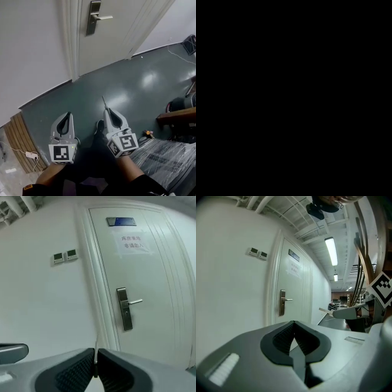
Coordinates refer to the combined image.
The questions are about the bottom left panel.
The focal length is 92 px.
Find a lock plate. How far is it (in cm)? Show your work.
Position in the image: (125, 310)
Endpoints: (121, 287), (129, 329)
Span in the image = sqrt((129 - 121)^2 + (329 - 287)^2) = 43 px
Actual span ≈ 32.9 cm
Distance = focal length * actual span / span in the image = 92 * 32.9 / 43 = 70.4 cm
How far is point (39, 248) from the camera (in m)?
0.636
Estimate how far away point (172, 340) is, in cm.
70.0
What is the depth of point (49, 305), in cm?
63.9
